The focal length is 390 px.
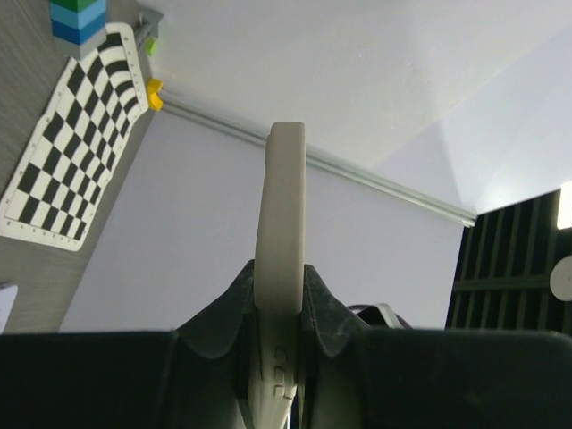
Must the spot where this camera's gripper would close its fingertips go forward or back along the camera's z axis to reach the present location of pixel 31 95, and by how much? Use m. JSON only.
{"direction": "forward", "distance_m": 0.289}

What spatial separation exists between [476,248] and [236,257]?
2398mm

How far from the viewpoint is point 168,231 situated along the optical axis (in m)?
0.940

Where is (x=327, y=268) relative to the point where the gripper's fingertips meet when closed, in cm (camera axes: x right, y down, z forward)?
(11.3, 12.3, 86.4)

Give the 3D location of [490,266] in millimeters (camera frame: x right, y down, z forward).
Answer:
(1388, 356, 2614)

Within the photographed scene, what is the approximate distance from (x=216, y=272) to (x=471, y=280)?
2.354 metres

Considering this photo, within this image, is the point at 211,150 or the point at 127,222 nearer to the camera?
the point at 127,222

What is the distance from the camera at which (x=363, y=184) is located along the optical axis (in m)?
1.081

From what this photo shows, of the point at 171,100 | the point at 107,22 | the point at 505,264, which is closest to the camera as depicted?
the point at 107,22

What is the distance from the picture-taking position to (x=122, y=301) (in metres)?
0.885

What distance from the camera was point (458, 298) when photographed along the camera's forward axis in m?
2.815

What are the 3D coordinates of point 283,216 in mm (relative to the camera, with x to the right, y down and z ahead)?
(-1, 1, 111)

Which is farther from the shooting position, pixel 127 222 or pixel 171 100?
pixel 171 100

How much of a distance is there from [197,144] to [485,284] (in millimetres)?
2305

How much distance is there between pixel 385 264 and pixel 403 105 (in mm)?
466

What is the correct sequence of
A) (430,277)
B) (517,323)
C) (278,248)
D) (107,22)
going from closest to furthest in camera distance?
1. (278,248)
2. (107,22)
3. (430,277)
4. (517,323)

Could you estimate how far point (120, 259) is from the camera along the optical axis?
2.954 feet

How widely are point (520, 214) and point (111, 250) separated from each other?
253.9cm

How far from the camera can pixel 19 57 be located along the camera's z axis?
39.5 cm

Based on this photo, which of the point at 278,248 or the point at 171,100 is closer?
the point at 278,248

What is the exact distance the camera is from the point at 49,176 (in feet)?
1.777

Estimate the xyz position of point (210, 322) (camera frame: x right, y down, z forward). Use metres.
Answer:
(-0.016, 0.023, 0.082)

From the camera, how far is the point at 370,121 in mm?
828

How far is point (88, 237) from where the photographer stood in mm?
795

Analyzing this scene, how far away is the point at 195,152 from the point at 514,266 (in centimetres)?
224.2

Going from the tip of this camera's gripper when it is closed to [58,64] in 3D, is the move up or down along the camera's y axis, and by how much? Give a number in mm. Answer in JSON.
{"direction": "up", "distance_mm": 204}

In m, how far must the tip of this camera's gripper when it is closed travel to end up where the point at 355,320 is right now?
0.068
